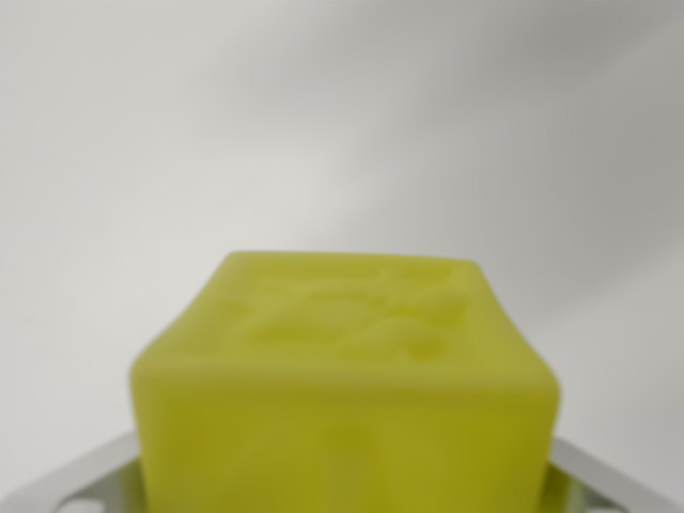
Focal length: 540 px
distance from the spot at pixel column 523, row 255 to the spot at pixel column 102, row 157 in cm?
The distance is about 27.1 centimeters.
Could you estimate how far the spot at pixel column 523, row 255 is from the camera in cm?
The camera is 34.9 centimeters from the spot at pixel column 523, row 255.
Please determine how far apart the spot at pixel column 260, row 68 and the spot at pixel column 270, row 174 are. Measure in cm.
Roughly 6.2 centimeters in a straight line.
